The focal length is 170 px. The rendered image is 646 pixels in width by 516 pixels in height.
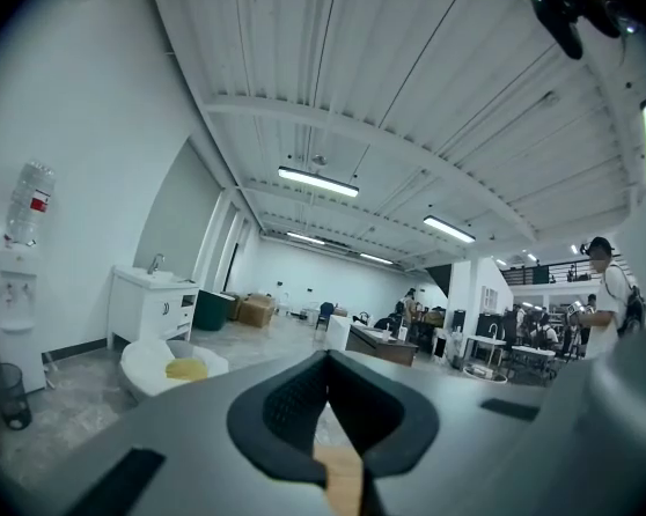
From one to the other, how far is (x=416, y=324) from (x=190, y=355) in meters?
5.012

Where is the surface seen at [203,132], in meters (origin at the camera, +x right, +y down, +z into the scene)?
(-1.550, -1.646, 1.728)

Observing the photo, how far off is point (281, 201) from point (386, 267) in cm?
331.4

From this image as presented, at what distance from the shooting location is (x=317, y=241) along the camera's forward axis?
456.4 cm

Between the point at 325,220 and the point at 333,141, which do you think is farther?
the point at 325,220

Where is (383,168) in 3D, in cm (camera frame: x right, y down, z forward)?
(82.4, -123.5, 217.1)

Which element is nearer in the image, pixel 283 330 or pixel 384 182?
pixel 384 182

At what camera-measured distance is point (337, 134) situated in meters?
1.817

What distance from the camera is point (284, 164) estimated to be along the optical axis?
2.583 m

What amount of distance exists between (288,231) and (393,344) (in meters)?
3.764

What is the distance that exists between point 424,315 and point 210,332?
515.4 centimetres

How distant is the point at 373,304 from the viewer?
4.525m

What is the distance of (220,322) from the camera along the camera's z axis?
259.4cm

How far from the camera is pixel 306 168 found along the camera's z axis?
258.2cm

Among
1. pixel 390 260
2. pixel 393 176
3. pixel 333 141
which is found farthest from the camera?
pixel 390 260

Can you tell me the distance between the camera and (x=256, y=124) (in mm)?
1814

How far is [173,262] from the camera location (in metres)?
2.136

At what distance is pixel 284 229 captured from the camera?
456.5 cm

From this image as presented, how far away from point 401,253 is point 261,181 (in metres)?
3.825

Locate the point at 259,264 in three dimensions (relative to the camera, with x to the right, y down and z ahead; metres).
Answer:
(-1.709, 0.166, 4.564)

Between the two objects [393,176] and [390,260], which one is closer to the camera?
[393,176]

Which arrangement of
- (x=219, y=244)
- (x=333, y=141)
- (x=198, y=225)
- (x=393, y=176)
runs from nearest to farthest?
1. (x=333, y=141)
2. (x=393, y=176)
3. (x=198, y=225)
4. (x=219, y=244)

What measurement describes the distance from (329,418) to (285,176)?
9.478 feet
